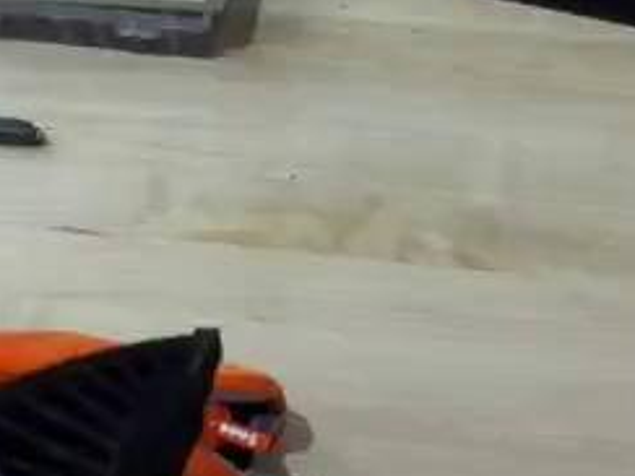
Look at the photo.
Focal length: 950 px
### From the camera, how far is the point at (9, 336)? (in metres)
0.437m

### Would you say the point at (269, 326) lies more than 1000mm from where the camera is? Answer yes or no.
No

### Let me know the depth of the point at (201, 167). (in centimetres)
57.5cm

